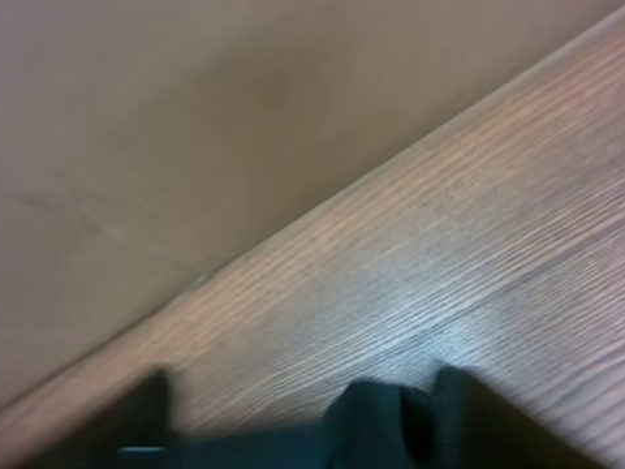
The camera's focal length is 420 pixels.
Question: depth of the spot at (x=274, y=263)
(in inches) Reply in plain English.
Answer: Measured from the camera, the spot at (x=274, y=263) is 18.5 inches away.

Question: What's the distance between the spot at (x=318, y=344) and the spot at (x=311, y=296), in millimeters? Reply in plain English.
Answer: The direct distance between the spot at (x=318, y=344) and the spot at (x=311, y=296) works out to 50 millimeters.

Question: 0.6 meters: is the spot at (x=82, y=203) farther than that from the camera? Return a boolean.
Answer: false

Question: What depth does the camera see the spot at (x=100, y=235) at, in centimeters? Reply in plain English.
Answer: In this image, the depth of the spot at (x=100, y=235) is roughly 35.6 centimeters.

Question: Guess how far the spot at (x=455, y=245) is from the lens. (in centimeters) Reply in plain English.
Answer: The distance from the camera to the spot at (x=455, y=245) is 41.1 centimeters.

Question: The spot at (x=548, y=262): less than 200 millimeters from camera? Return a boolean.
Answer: false

